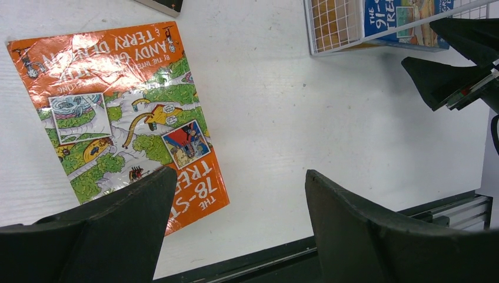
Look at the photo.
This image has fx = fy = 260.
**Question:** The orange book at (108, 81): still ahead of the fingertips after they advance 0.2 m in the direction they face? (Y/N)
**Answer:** N.

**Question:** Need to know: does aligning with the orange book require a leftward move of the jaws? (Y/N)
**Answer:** Y.

